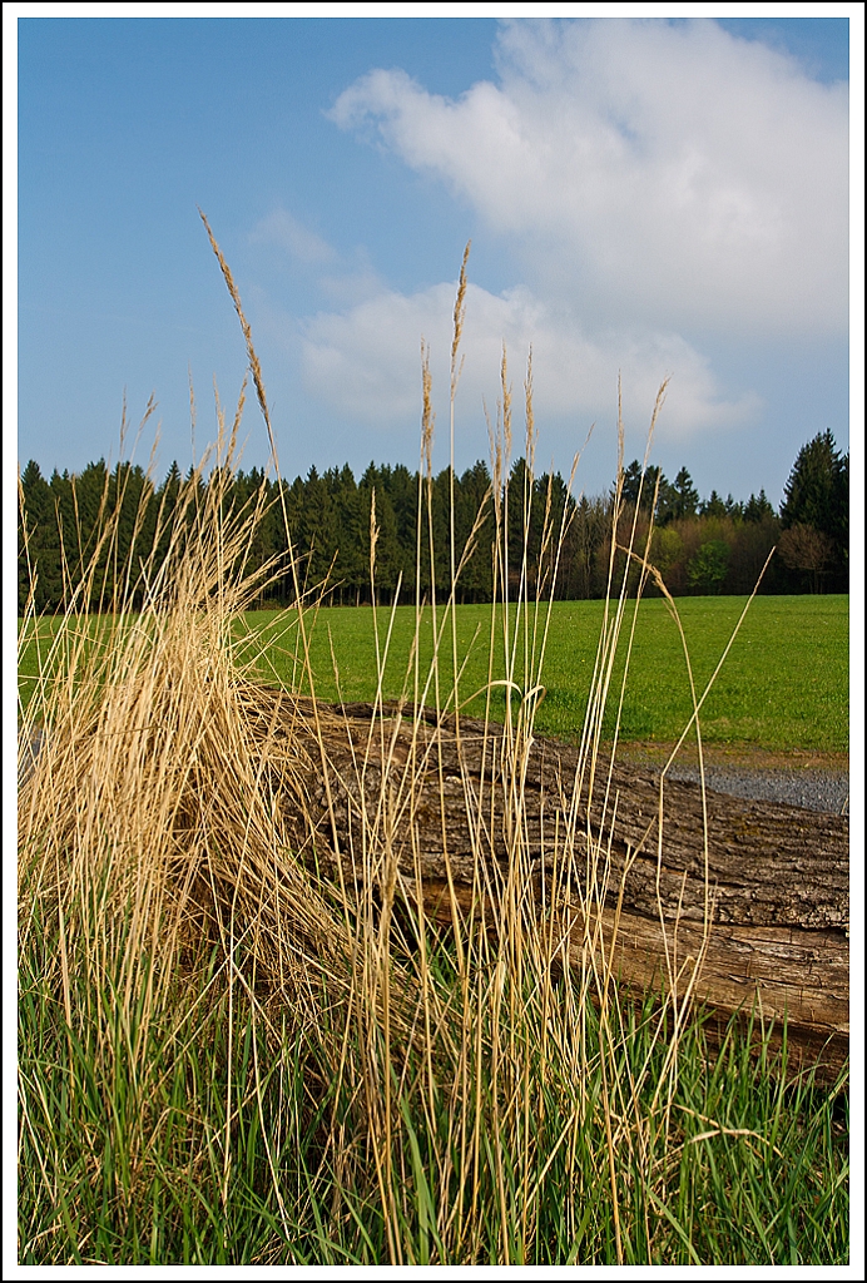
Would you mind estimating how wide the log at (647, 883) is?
Maybe 40.2cm.
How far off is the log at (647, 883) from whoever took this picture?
It's roughly 220.5cm from the lens.
